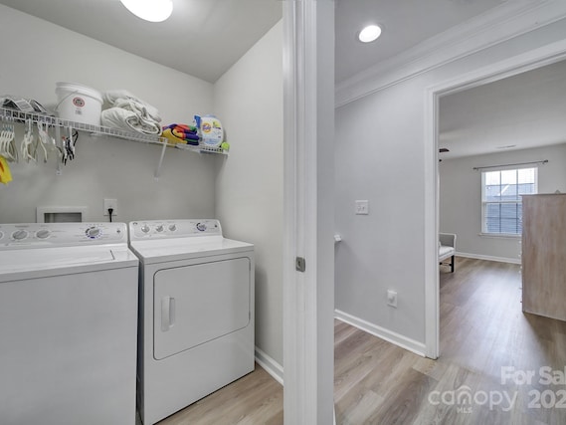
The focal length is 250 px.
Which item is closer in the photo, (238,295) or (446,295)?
(238,295)

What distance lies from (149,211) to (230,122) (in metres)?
0.95

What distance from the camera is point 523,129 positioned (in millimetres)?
3712

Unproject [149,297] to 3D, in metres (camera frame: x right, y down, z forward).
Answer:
(-0.68, 0.43, 1.27)

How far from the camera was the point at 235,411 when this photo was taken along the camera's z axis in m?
1.36

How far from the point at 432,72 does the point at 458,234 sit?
16.8 feet

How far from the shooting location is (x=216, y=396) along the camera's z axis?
4.79ft

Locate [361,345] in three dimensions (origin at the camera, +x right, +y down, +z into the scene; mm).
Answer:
(636, 1075, 1995)

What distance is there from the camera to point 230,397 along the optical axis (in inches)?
57.2

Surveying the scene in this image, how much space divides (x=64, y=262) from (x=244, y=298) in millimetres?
930

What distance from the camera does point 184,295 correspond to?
1.36m

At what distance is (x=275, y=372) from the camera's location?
1606mm

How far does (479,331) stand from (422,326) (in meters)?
0.81

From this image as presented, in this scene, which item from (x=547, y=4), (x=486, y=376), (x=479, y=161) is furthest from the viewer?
(x=479, y=161)

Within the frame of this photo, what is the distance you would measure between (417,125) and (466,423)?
6.07ft

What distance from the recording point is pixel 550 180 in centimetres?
456

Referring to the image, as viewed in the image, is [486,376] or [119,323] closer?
[119,323]

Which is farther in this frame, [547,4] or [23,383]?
[547,4]

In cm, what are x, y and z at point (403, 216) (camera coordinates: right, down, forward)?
(95, 3, 194)

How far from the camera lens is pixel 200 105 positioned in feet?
7.20

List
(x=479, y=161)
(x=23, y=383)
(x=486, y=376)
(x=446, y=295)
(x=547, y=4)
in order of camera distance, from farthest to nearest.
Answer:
(x=479, y=161) → (x=446, y=295) → (x=486, y=376) → (x=547, y=4) → (x=23, y=383)

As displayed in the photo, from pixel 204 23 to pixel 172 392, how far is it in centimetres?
218

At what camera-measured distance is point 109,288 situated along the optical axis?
1162mm
